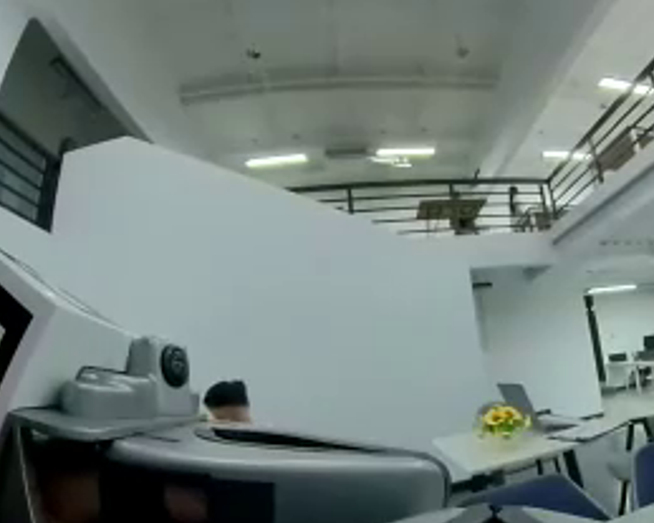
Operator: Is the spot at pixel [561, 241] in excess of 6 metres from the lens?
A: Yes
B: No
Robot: B
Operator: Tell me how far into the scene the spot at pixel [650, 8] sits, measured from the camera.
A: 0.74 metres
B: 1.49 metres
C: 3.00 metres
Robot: C
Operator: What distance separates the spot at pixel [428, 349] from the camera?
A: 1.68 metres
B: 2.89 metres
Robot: B
